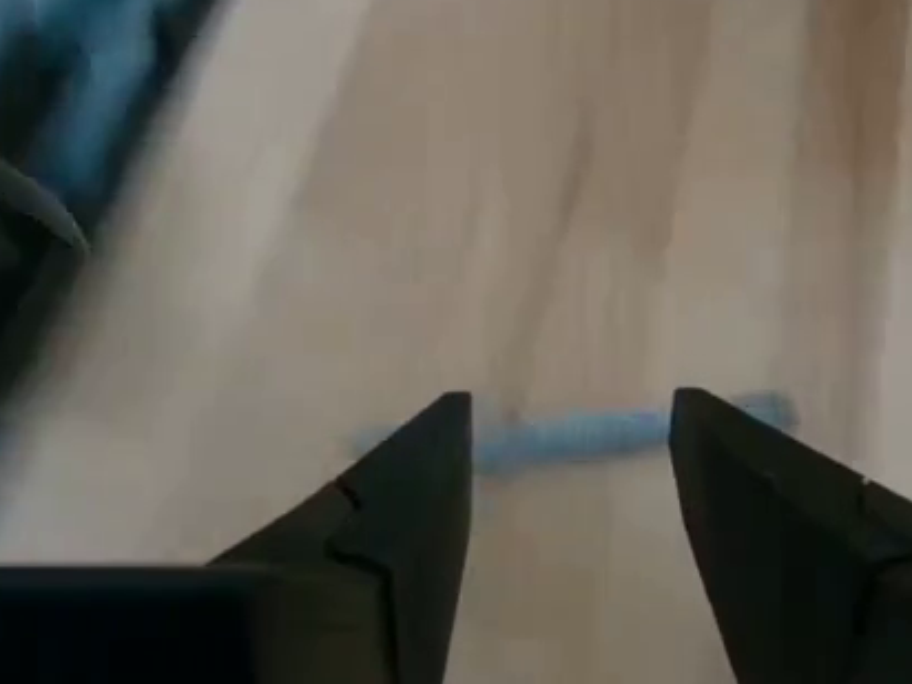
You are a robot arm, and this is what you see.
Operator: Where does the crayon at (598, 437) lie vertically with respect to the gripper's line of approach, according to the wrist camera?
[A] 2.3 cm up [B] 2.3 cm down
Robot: B
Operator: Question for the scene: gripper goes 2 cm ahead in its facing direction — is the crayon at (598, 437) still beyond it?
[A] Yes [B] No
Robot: A
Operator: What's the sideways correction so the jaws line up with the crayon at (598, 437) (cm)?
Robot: 1.0 cm to the right
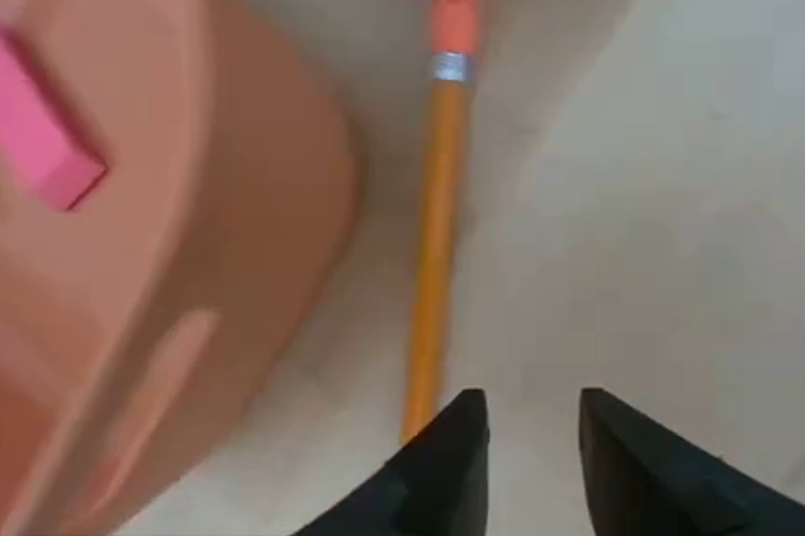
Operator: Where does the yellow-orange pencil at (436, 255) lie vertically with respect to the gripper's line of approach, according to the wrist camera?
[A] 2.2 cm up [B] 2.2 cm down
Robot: A
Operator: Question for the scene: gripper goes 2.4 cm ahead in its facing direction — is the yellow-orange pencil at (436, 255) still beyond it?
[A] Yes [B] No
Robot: A
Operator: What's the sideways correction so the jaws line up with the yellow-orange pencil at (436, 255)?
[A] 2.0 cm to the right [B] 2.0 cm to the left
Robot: B
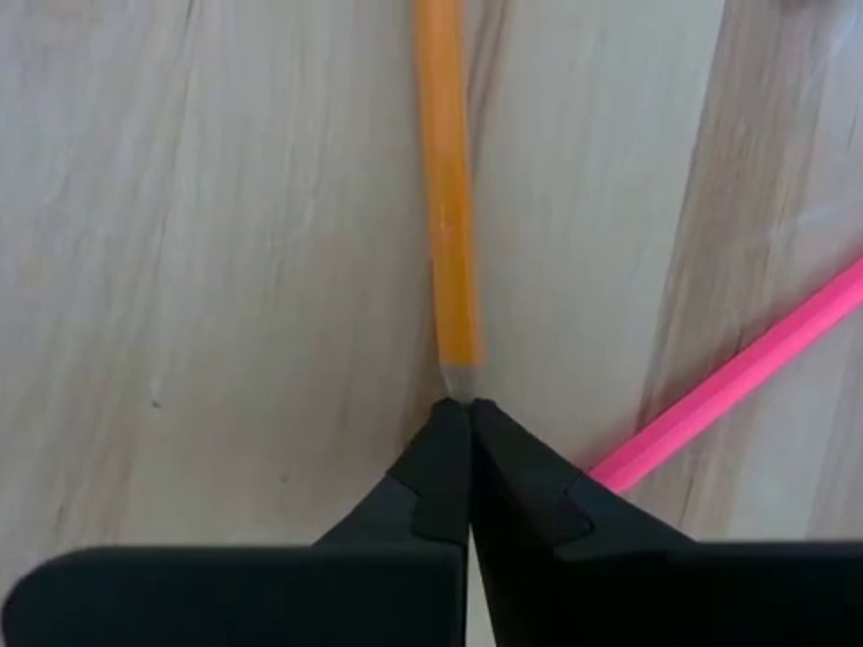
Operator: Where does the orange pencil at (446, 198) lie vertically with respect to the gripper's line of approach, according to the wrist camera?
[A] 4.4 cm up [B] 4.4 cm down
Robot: A
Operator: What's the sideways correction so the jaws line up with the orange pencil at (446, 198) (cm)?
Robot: 0.5 cm to the left
